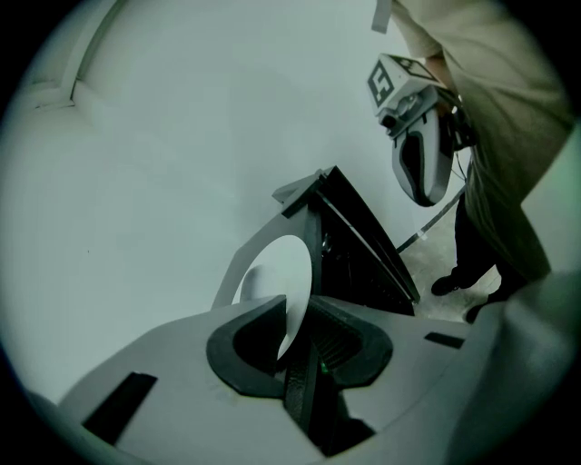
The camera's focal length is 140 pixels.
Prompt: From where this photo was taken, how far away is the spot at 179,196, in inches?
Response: 19.5

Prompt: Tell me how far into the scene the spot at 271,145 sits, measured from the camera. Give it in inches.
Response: 19.0

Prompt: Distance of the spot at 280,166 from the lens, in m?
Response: 0.527

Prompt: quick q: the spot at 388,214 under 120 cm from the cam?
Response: Yes

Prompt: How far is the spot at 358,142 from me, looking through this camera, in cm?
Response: 49.4

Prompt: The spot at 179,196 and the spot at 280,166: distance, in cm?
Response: 46.3

